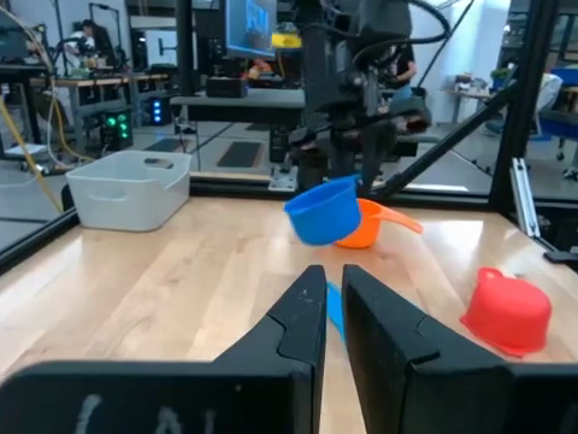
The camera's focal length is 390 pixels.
Operator: If this photo were printed on thin paper and viewed through the back against a light, would the blue cup seen at [324, 212] appear to the left or right of the red cup seen at [506, 318]?
[A] right
[B] left
Robot: [A] right
Operator: If the blue cup seen at [324, 212] and the red cup seen at [506, 318] were packed in a box in reverse order from how the photo shows them, which side would the blue cup seen at [324, 212] be on, right or left?
[A] left
[B] right
Robot: [B] right
